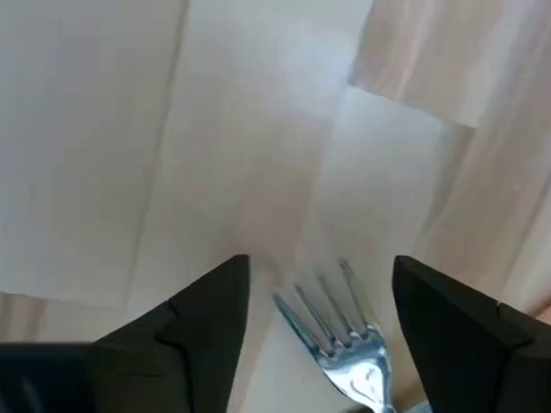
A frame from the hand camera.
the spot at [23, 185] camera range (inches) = 3.7
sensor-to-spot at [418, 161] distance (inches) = 4.3
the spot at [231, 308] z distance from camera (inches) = 3.3
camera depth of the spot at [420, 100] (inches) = 4.0
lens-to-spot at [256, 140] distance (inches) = 3.9
